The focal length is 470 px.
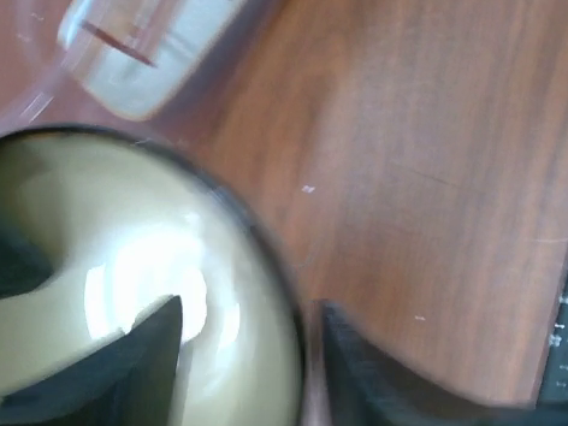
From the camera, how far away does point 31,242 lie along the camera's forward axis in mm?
158

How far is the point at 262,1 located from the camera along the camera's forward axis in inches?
13.05

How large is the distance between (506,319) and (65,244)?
9.38 inches

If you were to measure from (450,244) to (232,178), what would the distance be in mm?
158

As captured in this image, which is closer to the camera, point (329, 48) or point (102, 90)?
point (329, 48)

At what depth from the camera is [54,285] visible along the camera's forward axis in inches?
6.69

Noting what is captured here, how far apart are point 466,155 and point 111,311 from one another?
0.225 m

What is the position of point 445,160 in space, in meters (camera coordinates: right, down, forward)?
(0.101, -0.033, 0.295)

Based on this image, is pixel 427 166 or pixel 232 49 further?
pixel 232 49

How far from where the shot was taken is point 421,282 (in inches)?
11.43

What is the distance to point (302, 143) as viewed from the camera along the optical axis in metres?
0.330

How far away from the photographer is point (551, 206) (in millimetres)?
271

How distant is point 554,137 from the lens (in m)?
0.275

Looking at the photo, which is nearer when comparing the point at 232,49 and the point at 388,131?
the point at 388,131

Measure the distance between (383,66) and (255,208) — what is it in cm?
13.0

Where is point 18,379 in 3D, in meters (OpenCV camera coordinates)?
(-0.095, 0.060, 0.163)

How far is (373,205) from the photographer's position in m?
0.307

